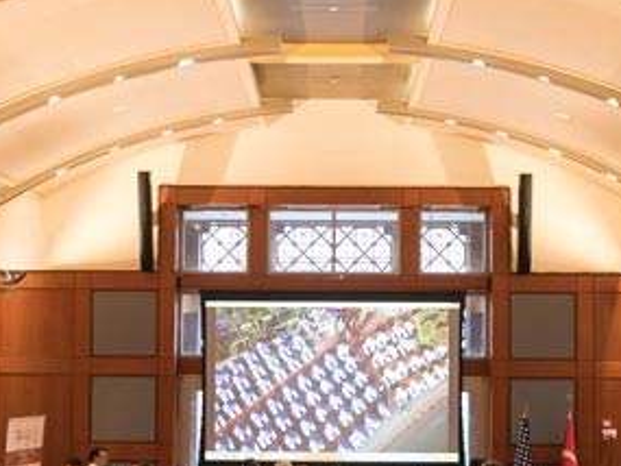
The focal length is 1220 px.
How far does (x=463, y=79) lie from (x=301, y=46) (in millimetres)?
1795

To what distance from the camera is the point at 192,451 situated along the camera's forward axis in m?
15.6

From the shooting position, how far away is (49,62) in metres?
11.4

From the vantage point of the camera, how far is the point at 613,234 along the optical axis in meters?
16.0

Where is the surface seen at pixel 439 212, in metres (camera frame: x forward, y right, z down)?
(15.97, 1.68, -0.26)

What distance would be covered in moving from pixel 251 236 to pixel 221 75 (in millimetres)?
2877

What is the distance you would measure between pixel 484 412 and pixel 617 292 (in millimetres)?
2317

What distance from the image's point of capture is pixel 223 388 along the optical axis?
15380mm

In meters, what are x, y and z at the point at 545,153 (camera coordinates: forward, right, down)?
(15.96, 3.07, -1.03)

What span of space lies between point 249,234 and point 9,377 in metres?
3.62

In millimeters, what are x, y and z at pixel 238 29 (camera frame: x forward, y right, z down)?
(12043, -694, -1973)

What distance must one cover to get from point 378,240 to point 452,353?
1.76 metres

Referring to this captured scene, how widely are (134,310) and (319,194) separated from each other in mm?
2815

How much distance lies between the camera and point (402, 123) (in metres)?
16.0

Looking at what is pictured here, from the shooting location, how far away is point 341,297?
15583mm

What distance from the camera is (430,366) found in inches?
607

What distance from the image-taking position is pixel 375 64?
46.1 feet

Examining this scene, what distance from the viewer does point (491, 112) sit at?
14.5 meters
